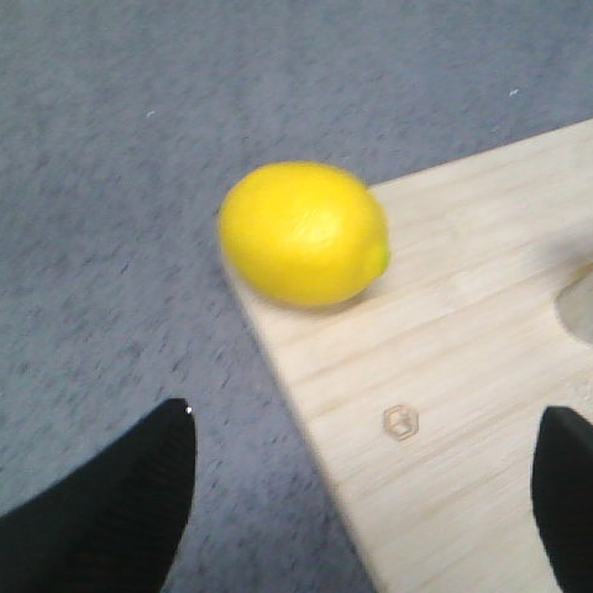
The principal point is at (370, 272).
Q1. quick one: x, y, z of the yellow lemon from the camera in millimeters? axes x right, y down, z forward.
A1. (-30, -20, 267)

